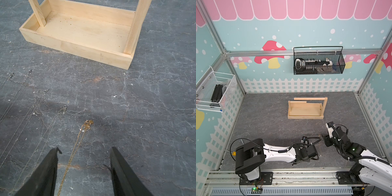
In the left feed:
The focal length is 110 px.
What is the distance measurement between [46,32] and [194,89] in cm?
40.3

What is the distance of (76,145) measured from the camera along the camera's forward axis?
7.99 inches

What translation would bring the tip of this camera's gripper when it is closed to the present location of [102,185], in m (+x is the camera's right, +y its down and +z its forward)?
(0.018, 0.083, 0.087)

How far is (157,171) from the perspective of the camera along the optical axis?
7.74 inches

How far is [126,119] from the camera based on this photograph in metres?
0.228

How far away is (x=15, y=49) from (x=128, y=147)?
14.92 inches

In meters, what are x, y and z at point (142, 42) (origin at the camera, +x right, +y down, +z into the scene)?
(0.118, -0.140, 0.312)

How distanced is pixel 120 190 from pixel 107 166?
0.397 ft

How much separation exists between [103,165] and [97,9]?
0.373 metres

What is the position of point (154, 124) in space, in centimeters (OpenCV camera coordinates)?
(10.4, 4.7, 22.7)

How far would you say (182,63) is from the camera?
28.8 centimetres

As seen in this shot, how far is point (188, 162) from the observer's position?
0.673 feet

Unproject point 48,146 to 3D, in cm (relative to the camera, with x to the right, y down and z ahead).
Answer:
(-9.3, 8.5, 19.8)

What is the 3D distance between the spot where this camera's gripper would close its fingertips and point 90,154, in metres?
0.113

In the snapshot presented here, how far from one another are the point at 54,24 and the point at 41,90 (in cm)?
22.2

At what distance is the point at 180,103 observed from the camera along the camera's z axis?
246mm

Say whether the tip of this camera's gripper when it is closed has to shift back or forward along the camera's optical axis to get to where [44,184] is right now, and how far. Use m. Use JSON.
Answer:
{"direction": "back", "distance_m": 0.027}

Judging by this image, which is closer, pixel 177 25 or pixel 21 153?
pixel 21 153

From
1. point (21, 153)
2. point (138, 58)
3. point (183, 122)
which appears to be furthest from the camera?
point (138, 58)

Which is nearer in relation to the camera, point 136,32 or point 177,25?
point 136,32

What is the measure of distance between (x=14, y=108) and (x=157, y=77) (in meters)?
0.329

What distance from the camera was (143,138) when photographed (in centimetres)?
21.6

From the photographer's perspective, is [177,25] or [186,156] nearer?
[186,156]

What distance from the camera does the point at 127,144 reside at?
0.687 ft

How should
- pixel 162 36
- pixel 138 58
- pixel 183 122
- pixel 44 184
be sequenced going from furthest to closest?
pixel 162 36 → pixel 138 58 → pixel 183 122 → pixel 44 184

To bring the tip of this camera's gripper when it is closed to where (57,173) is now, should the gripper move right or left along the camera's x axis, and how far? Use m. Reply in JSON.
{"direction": "left", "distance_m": 0.057}

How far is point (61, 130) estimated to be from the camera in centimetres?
21.0
